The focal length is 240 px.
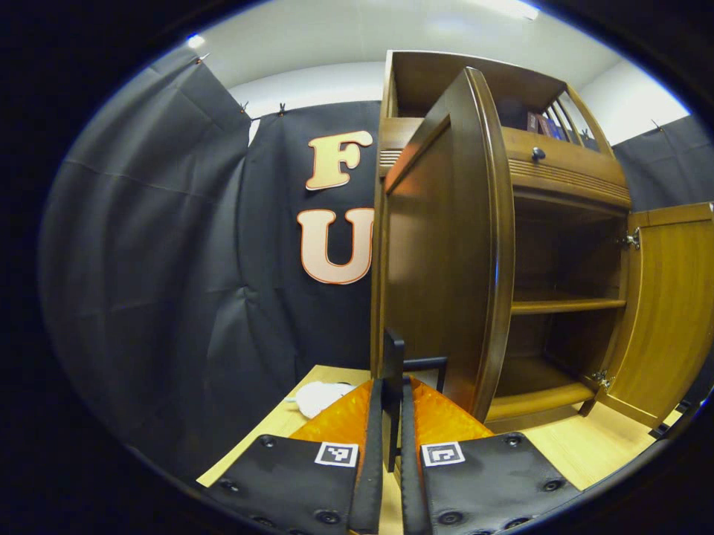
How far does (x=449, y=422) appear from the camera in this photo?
0.08m

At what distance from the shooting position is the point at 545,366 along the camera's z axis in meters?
0.51

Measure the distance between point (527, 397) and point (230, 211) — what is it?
1244mm

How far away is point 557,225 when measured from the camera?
563mm

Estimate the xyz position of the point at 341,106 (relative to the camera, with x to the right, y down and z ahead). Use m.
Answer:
(-0.110, -0.865, 0.887)

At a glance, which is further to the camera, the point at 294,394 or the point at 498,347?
the point at 294,394

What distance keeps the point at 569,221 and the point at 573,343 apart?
1.356 ft

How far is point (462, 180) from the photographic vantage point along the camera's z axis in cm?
15.2

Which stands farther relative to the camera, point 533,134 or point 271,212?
point 271,212

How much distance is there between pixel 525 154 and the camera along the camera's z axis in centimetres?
30.4

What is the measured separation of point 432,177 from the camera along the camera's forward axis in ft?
0.67

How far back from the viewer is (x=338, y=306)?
3.007 feet

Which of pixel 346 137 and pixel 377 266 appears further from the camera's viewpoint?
pixel 346 137

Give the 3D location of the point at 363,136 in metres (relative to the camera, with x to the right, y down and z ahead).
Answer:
(0.007, -0.616, 0.849)

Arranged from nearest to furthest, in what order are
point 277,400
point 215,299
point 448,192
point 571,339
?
1. point 448,192
2. point 571,339
3. point 215,299
4. point 277,400

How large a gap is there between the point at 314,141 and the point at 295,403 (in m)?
1.11

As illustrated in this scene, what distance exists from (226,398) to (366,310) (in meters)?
0.73

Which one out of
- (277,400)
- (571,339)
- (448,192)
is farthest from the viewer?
(277,400)

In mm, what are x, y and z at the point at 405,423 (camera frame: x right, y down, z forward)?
(18, 76, 79)

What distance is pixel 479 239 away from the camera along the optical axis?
134 mm

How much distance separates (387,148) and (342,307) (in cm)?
69.0

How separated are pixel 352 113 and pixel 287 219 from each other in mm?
624

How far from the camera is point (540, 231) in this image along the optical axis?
1.975 feet
